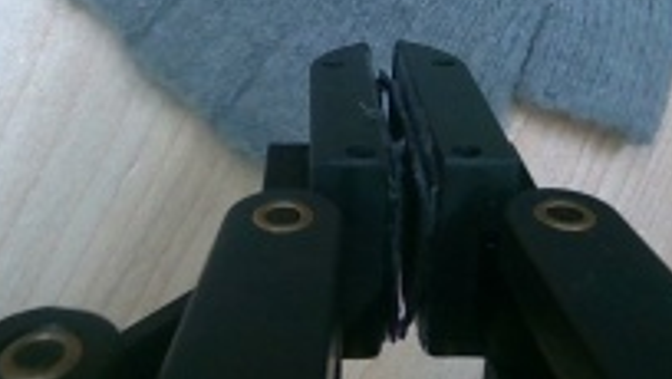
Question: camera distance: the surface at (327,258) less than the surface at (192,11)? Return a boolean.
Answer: True

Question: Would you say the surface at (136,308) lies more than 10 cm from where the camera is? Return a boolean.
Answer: True

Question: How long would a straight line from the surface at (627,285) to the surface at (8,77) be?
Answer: 12.1 cm

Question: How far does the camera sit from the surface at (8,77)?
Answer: 13.9 cm

